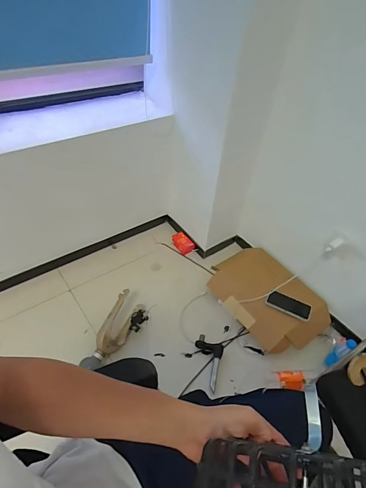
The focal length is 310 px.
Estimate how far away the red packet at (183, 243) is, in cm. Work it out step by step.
Edges: (174, 234), (190, 252)
Real span ≈ 12.1 cm
Span in pixels = sqrt((190 - 174)^2 + (252 - 234)^2) = 24 px
Distance = focal length * real span / span in pixels = 310 * 12.1 / 24 = 156.3 cm
